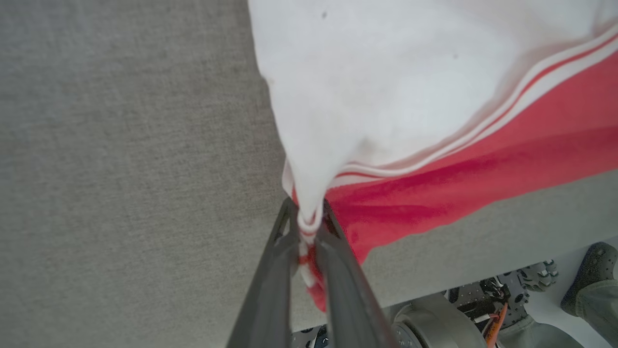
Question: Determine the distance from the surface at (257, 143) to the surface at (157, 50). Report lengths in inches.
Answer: 1.9 inches

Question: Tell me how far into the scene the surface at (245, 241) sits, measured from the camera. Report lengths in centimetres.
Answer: 11.4 centimetres

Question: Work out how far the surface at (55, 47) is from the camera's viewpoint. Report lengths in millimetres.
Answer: 76 millimetres

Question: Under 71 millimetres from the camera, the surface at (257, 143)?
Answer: no

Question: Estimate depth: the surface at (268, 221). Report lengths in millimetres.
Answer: 111 millimetres

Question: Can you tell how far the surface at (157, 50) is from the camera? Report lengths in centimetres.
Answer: 8.1 centimetres

